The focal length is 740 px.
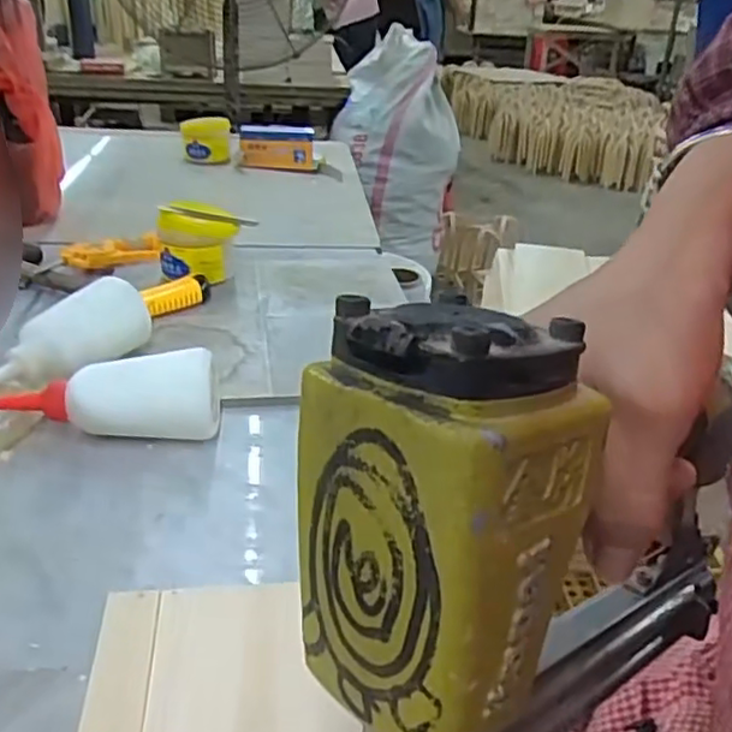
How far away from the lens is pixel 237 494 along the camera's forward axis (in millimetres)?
495

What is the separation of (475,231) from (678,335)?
90.62 inches

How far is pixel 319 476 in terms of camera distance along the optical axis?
7.00 inches

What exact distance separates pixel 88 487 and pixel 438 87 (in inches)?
70.16

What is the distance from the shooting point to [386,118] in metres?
2.022

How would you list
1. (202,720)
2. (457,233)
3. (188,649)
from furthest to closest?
1. (457,233)
2. (188,649)
3. (202,720)

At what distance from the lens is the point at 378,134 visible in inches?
79.59

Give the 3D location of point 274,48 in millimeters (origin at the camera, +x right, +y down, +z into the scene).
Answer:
(-228, -791, 1857)

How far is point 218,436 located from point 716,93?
1.251 ft

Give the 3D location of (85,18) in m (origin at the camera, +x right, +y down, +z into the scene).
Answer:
(-0.872, -1.081, 2.320)

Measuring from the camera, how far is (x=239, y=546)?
0.450 m

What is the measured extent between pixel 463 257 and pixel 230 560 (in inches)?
85.09

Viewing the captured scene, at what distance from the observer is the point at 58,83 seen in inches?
81.03

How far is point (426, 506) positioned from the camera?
155mm

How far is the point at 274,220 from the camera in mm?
1214

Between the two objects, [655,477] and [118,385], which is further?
[118,385]

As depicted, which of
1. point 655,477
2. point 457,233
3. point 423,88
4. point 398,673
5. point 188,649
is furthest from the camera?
point 457,233

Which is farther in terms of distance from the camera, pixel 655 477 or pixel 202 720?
pixel 202 720

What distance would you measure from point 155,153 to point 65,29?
140.0 centimetres

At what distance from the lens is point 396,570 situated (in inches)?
6.44

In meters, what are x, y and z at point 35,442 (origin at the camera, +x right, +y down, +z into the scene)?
(-0.238, 0.056, 0.539)

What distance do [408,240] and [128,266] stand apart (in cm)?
147.1

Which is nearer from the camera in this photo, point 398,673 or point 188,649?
point 398,673
